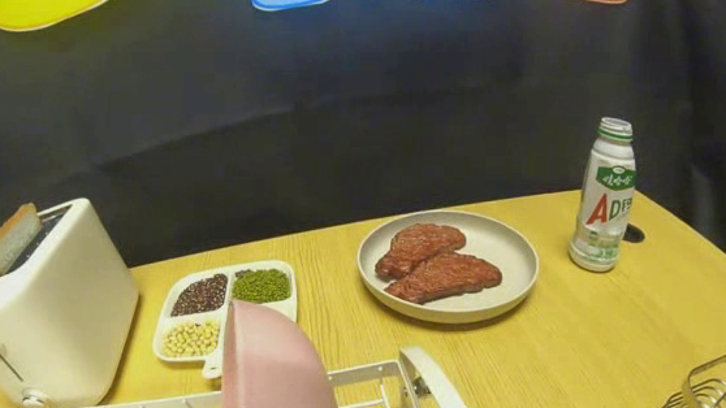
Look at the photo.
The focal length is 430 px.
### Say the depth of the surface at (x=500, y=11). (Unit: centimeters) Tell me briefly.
The surface at (x=500, y=11) is at a depth of 58.3 cm.

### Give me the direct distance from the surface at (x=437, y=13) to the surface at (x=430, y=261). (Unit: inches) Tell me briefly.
The straight-line distance between the surface at (x=437, y=13) and the surface at (x=430, y=261) is 16.5 in.

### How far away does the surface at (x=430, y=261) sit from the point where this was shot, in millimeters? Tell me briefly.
The surface at (x=430, y=261) appears at a camera distance of 492 mm.

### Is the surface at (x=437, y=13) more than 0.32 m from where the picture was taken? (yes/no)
Yes.

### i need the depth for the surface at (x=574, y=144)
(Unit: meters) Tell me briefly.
Relative to the camera, the surface at (x=574, y=144) sits at a depth of 0.698 m.

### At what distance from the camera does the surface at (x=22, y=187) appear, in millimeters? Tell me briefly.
In camera coordinates, the surface at (x=22, y=187) has a depth of 515 mm.

